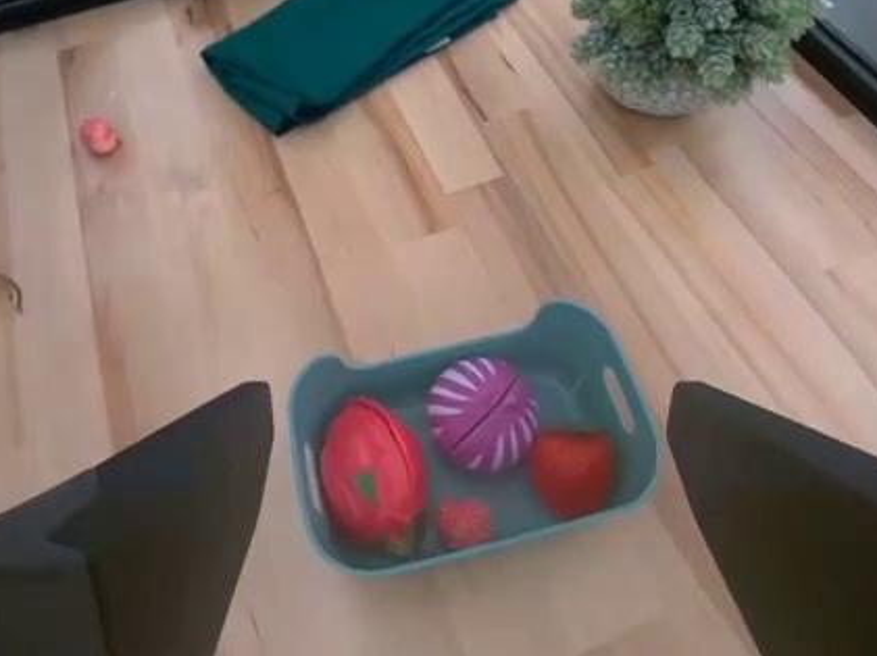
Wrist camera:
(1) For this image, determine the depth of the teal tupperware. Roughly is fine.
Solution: 32 cm.
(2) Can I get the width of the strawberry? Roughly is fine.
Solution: I'd put it at 4 cm.
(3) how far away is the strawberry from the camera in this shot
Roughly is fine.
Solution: Roughly 31 cm.
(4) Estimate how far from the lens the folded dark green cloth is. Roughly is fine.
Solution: The camera is 52 cm from the folded dark green cloth.
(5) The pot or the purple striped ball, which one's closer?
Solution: The purple striped ball is nearer.
